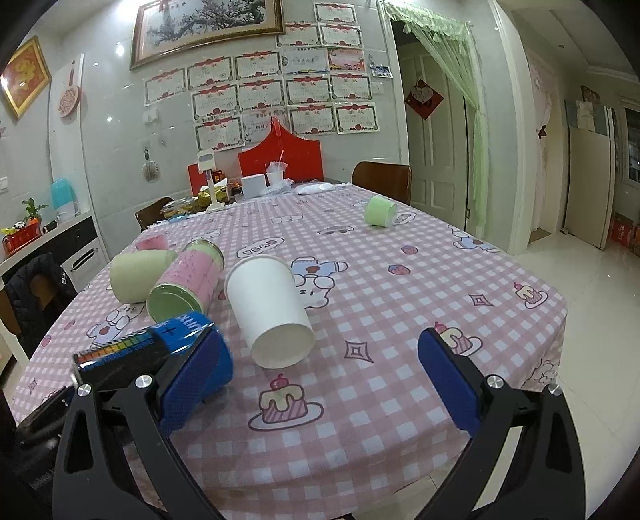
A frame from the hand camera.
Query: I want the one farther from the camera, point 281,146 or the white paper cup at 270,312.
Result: point 281,146
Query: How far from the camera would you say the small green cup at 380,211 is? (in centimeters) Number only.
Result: 44.3
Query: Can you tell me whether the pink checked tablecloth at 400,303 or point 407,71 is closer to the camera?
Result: pink checked tablecloth at 400,303
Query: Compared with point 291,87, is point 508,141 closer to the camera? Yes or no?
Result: no
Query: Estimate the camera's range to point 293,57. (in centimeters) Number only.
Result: 106.7
